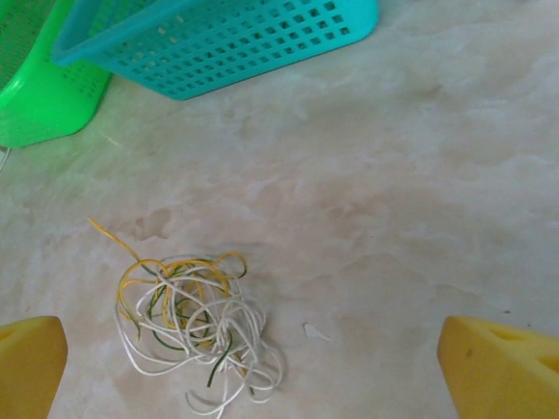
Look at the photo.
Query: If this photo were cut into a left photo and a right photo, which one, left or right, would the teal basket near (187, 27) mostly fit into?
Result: Left.
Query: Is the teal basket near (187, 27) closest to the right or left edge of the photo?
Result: Left.
